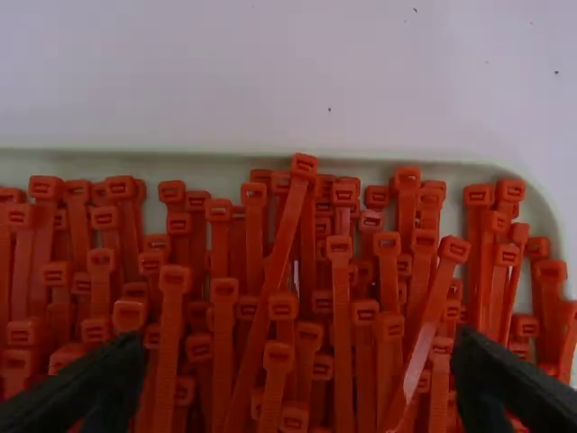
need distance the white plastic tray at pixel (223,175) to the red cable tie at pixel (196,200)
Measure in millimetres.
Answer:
14
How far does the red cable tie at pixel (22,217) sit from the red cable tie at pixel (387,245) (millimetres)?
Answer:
127
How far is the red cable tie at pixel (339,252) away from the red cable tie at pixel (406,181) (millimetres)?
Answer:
39
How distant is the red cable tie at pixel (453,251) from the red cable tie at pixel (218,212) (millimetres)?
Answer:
85
